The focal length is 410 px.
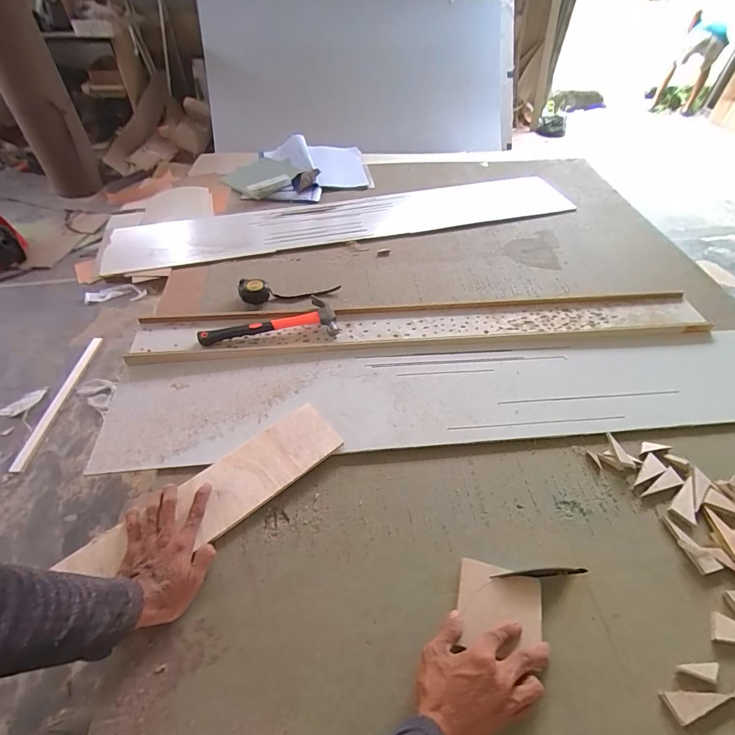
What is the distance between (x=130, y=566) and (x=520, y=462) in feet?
1.85

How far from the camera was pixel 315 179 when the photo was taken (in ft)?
3.91

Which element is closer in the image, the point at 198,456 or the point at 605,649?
the point at 605,649

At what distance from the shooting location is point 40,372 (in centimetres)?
175.1

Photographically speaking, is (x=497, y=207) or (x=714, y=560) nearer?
(x=714, y=560)

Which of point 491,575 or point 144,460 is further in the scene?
point 144,460

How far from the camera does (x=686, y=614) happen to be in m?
0.51

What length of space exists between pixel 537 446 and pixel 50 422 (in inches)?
68.40

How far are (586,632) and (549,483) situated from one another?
194 mm

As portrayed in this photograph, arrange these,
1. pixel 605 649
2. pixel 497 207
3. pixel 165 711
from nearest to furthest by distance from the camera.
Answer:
pixel 165 711 < pixel 605 649 < pixel 497 207

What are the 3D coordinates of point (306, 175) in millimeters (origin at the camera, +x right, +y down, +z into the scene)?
(-178, -557, 1179)

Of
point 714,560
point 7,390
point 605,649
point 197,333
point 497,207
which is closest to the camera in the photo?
point 605,649

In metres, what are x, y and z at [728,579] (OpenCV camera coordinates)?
(0.472, 0.277, 0.530)

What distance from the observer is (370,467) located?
639mm

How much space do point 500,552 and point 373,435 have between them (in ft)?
0.81

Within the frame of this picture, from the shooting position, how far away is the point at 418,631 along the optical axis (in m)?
0.49

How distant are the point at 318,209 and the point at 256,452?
75.7 cm

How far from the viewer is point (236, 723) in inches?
17.13

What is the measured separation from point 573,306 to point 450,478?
1.586 ft

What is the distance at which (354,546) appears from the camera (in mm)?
560

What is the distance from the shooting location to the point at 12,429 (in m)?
1.51

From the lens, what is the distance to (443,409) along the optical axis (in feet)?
2.28

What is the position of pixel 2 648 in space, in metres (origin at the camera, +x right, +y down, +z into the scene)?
(-0.282, 0.217, 0.313)
